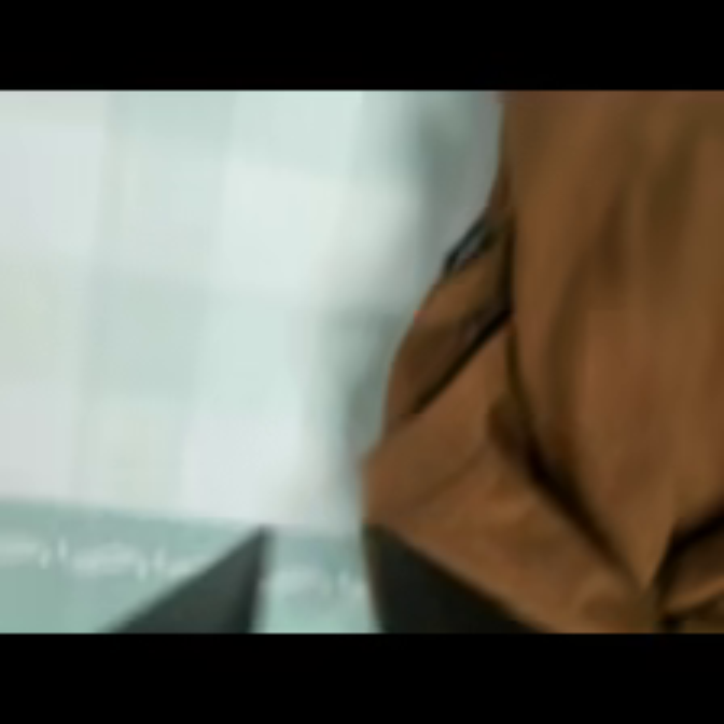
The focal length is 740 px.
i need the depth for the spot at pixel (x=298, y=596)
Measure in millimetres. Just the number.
303

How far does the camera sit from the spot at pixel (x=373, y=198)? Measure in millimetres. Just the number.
259

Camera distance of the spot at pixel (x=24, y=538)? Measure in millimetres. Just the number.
280

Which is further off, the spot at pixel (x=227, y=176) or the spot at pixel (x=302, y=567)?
spot at pixel (x=302, y=567)

